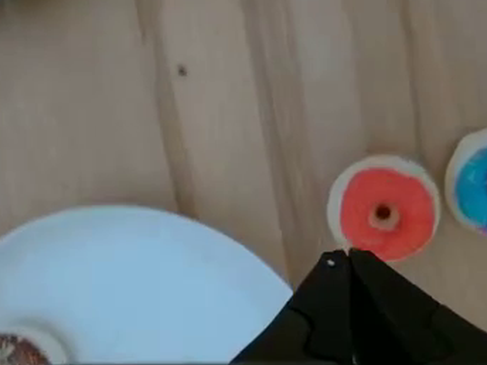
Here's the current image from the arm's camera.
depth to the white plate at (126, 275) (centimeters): 23
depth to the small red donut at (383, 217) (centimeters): 20
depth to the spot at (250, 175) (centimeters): 22
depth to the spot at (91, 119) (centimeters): 23
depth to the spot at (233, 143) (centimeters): 22
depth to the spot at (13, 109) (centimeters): 23
